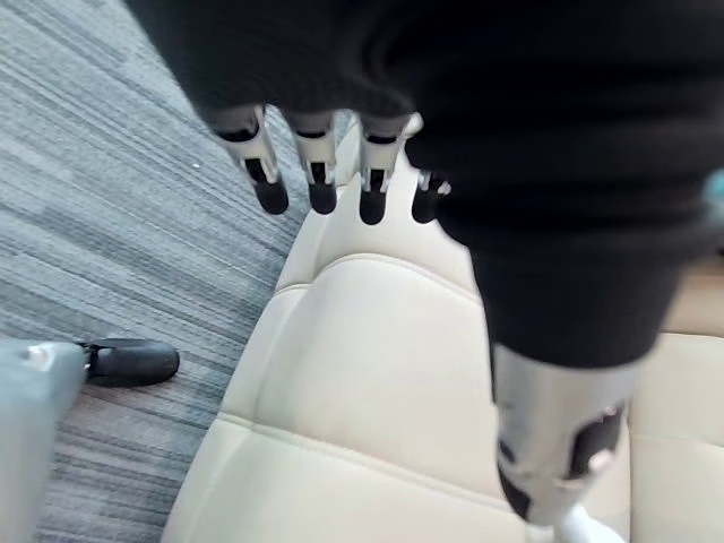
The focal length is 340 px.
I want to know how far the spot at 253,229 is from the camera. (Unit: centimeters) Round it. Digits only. 64
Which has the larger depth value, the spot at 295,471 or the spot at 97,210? spot at 97,210
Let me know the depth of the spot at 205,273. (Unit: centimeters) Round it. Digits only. 58
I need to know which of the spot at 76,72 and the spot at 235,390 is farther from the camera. spot at 76,72
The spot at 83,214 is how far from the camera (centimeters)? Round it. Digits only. 50
